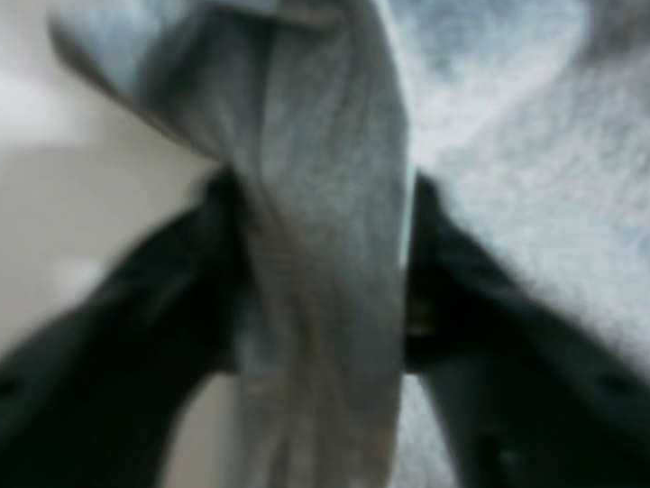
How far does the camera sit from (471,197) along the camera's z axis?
0.421 feet

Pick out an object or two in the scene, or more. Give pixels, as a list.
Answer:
- grey fabric (630,164)

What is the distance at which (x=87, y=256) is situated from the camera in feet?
0.399

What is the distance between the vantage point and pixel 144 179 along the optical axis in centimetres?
11.8

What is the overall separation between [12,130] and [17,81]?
0.038 feet

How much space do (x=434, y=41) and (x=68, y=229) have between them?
10.0 cm

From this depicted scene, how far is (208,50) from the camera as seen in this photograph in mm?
106

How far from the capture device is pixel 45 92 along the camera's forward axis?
114 millimetres

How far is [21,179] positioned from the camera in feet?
0.383

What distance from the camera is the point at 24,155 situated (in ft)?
0.380

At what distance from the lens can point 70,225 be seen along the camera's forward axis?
0.120 m

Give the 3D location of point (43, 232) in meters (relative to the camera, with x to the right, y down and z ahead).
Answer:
(-0.070, -0.003, 0.120)

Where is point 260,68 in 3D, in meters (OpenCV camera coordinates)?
(-0.014, -0.038, 0.105)

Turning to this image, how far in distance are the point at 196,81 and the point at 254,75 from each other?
1.3 cm
